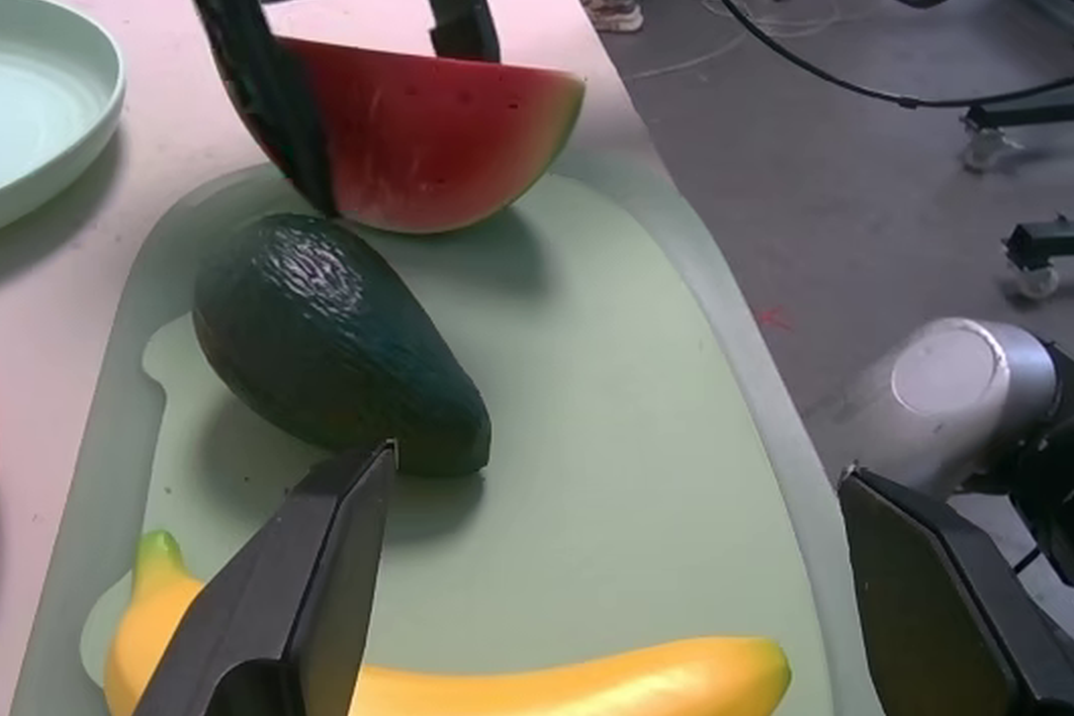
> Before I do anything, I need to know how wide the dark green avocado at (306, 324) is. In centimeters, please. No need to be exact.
5 centimeters.
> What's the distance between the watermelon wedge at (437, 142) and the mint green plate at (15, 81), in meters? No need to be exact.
0.23 meters.
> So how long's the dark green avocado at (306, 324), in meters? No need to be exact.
0.08 meters.
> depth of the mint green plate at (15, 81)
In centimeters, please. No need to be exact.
36 centimeters.
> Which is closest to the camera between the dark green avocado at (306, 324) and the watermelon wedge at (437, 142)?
The dark green avocado.
